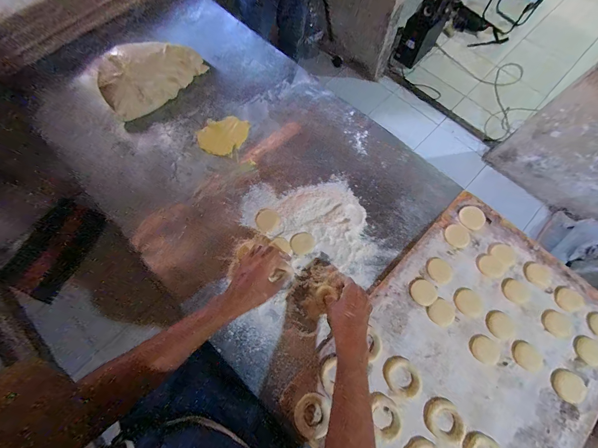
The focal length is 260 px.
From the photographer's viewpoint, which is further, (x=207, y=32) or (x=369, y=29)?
(x=369, y=29)

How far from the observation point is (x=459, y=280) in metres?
0.527

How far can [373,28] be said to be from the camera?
1.586 meters

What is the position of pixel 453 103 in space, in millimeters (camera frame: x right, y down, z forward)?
(1071, -836, 1781)

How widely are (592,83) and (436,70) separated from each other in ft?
2.997

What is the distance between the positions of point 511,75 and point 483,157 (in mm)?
919

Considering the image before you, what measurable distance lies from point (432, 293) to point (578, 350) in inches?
11.27

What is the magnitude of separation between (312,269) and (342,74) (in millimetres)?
1666

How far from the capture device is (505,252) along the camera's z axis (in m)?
0.550

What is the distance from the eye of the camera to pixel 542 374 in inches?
18.72

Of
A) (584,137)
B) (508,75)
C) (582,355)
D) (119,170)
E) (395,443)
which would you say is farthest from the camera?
(508,75)

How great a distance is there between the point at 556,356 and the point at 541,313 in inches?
3.02

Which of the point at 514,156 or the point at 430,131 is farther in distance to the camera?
the point at 430,131

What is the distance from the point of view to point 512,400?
0.461 m

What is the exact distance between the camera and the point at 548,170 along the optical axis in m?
1.471

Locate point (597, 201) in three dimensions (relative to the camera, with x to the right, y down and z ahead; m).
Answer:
(1.621, -0.123, 1.395)

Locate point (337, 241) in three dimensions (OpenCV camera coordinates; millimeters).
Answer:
(84, 38, 561)

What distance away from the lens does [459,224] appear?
1.858 feet

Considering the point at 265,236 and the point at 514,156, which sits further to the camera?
the point at 514,156

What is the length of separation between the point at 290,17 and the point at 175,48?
106.6cm

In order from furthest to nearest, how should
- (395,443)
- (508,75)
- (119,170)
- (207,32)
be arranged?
(508,75) → (207,32) → (119,170) → (395,443)

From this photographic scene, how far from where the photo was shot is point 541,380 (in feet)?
1.548

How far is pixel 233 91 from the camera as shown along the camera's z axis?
0.689m
